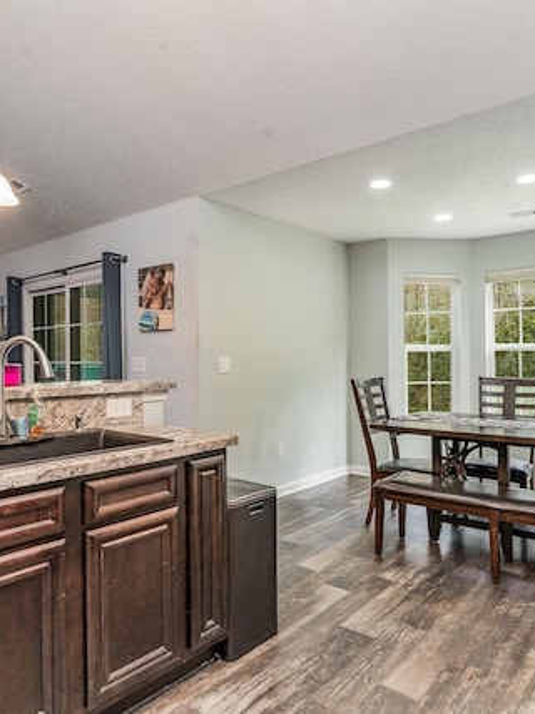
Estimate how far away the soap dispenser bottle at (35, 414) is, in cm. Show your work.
Edges: (33, 396), (36, 438)
Physical span ≈ 17.0 cm
Span in pixels = √((36 - 33)² + (438 - 396)²) = 42 px
Focal length ≈ 510 px
Depth = focal length · physical span / span in pixels = 510 · 17.0 / 42 = 206.4 cm
